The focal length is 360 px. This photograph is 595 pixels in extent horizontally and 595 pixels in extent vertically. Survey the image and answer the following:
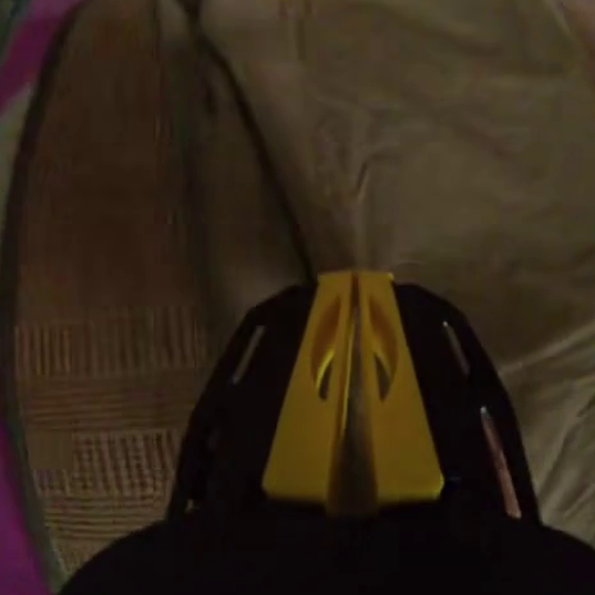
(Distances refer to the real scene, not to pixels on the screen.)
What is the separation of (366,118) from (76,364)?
0.19 m

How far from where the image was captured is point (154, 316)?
0.520 ft

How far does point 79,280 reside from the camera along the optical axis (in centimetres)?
16.0

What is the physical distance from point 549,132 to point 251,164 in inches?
7.61

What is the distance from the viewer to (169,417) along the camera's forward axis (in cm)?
15.0

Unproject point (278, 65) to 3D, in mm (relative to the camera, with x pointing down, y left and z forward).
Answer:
(-134, 16, 188)

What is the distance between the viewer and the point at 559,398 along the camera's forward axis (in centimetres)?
15.3

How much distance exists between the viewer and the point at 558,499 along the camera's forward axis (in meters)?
0.14

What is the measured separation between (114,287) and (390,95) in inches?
7.11

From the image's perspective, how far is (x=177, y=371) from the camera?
154 millimetres

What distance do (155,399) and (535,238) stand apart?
208 millimetres

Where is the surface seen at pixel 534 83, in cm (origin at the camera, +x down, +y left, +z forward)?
(-15.3, -16.4, 19.3)

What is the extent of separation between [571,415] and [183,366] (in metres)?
0.19

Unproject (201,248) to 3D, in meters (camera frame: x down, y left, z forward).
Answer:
(-0.022, 0.045, 0.167)

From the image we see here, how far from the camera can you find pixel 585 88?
19.7cm

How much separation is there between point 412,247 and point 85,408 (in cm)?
17.1

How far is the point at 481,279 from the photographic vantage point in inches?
6.53

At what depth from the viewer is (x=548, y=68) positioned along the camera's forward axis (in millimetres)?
197
